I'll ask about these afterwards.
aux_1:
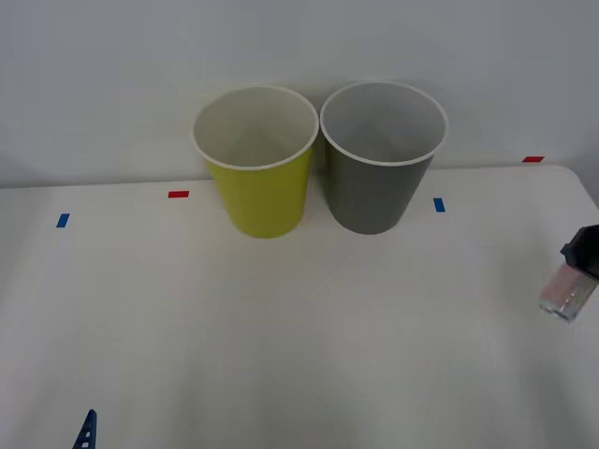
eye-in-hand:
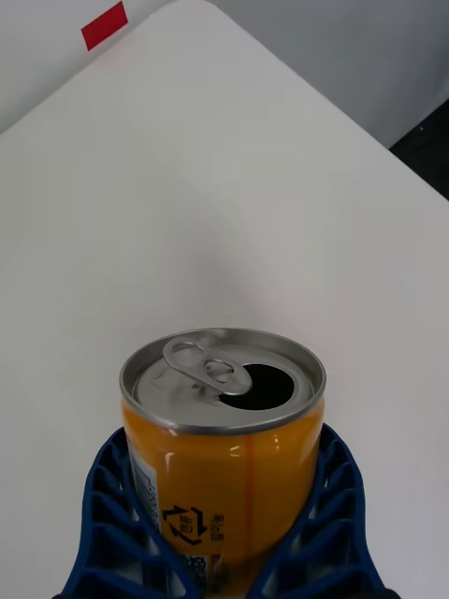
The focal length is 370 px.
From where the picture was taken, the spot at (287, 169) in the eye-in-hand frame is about 27.7cm away.
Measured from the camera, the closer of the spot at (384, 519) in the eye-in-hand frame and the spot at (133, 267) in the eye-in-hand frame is the spot at (384, 519) in the eye-in-hand frame.
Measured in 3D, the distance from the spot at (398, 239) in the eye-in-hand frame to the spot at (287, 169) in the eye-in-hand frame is 9.6cm.
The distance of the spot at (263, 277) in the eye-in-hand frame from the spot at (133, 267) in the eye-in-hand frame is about 9.7cm.
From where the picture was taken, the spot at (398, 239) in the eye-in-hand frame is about 25.4cm away.
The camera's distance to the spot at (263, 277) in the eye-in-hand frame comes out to 26.2cm.
